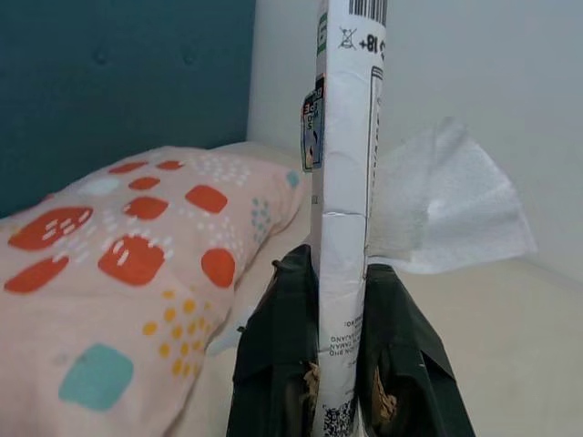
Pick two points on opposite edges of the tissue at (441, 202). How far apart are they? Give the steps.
True span ~ 4.2 cm
Edges: (427, 130), (455, 268)
Span in pixels = sqrt((455 - 427)**2 + (268 - 130)**2) = 141 px
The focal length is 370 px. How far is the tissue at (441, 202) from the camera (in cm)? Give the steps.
Depth = focal length * true span / span in pixels = 370 * 4.2 / 141 = 11.0 cm
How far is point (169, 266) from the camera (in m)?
0.402
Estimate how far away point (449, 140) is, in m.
0.111
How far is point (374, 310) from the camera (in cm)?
7.0
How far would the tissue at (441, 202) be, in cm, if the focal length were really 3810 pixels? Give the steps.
Depth = focal length * true span / span in pixels = 3810 * 4.2 / 141 = 113.5 cm
